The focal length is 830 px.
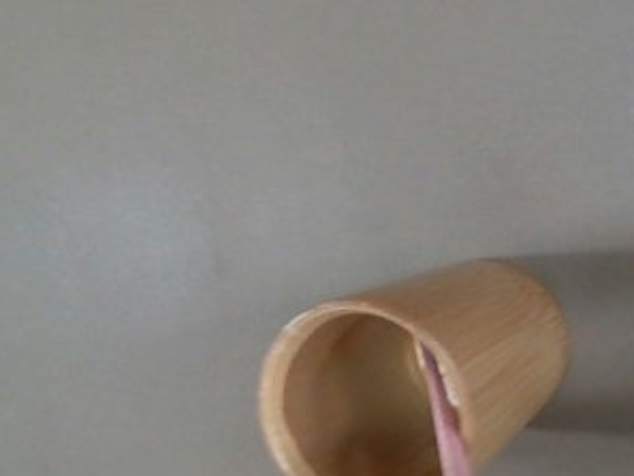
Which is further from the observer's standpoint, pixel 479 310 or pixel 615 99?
pixel 615 99

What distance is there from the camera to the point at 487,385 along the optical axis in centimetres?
27.6

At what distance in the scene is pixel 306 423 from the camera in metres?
0.314

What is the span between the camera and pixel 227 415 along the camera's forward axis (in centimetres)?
47.2

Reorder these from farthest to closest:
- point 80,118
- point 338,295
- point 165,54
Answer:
point 80,118, point 165,54, point 338,295

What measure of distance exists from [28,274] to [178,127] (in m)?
0.154

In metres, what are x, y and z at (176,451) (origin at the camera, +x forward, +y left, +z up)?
(0.495, 0.083, -0.127)

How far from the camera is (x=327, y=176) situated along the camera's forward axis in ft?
1.389

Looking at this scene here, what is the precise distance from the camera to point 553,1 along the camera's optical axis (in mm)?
357

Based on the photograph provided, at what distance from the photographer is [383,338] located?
1.218 ft

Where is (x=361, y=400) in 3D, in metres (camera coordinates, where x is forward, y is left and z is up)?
(0.351, -0.020, -0.070)

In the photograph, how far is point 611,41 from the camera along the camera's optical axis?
13.57 inches

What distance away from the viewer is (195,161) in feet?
1.530

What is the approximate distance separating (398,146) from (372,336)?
0.318 feet

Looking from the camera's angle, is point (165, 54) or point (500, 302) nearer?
point (500, 302)

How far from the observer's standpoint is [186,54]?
46.3cm

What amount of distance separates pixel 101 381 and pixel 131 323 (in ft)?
0.156

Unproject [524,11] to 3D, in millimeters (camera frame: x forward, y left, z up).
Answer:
(364, -91, 99)

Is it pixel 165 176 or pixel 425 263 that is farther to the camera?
pixel 165 176

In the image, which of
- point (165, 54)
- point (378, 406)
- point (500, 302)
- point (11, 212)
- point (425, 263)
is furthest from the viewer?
point (11, 212)

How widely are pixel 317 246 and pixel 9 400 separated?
0.267 metres

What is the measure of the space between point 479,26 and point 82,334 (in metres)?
0.306

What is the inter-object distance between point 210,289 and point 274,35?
141 millimetres
